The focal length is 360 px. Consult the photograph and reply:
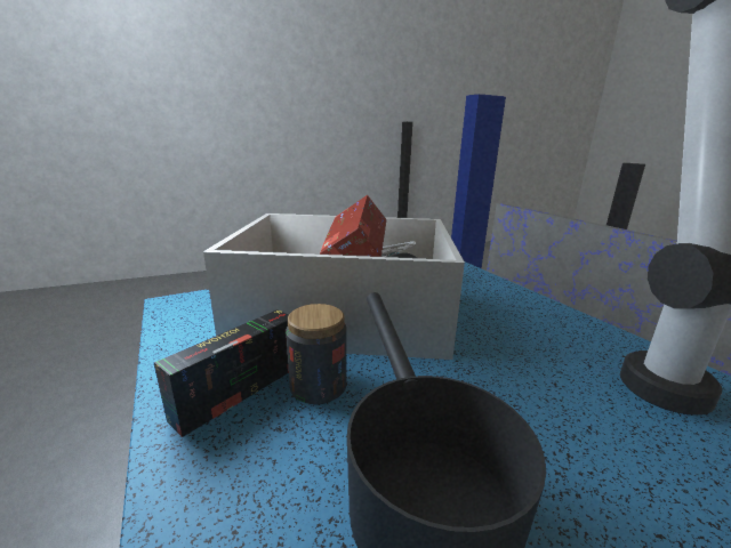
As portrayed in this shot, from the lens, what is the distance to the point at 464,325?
0.704 meters

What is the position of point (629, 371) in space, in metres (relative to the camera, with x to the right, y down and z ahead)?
(0.387, 0.143, 0.528)

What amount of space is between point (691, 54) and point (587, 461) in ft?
1.701

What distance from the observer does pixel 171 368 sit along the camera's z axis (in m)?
0.414

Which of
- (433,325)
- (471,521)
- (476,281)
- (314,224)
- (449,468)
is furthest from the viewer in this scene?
(476,281)

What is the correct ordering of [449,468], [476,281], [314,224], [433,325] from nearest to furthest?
[449,468] → [433,325] → [314,224] → [476,281]

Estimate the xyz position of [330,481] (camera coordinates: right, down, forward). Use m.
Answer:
(-0.037, 0.220, 0.383)

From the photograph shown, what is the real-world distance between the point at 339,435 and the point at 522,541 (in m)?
0.224

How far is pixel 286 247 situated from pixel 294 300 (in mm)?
305

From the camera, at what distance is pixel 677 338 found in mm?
482

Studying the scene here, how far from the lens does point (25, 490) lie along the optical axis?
43.65 inches

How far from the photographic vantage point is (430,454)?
0.412m

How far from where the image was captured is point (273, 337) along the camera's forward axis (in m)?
0.511

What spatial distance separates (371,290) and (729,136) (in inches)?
18.81

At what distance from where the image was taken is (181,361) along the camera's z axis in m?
0.427

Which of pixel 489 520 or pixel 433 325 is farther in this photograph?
pixel 433 325

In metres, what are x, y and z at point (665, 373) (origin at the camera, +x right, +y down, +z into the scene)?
(0.417, 0.139, 0.501)

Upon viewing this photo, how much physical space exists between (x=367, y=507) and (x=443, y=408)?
6.18 inches

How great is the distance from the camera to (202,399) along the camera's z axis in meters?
0.443

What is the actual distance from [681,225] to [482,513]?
43.8 cm

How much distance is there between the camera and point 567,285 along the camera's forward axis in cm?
102.9

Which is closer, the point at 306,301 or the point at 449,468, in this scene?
the point at 449,468
